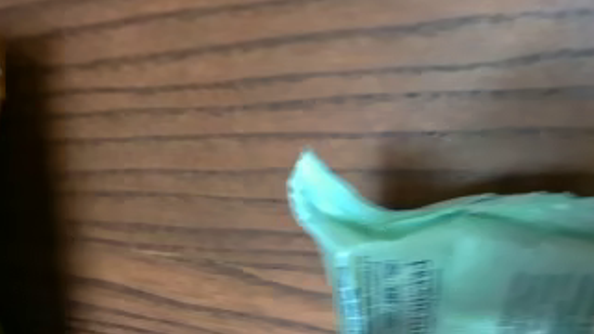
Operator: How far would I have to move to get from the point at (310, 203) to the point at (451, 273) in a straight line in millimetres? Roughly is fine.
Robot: 29
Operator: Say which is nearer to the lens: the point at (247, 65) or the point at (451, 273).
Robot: point at (451, 273)
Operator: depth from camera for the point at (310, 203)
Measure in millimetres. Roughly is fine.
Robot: 113
